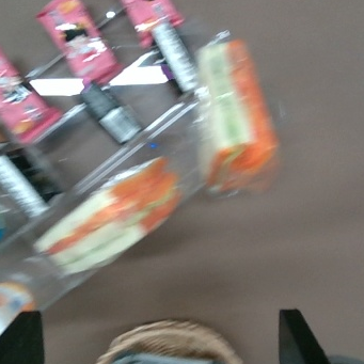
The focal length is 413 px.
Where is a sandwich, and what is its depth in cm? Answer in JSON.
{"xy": [237, 116], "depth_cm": 34.2}
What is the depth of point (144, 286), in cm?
58.2
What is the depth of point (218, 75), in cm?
37.8
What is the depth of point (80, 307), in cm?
57.8
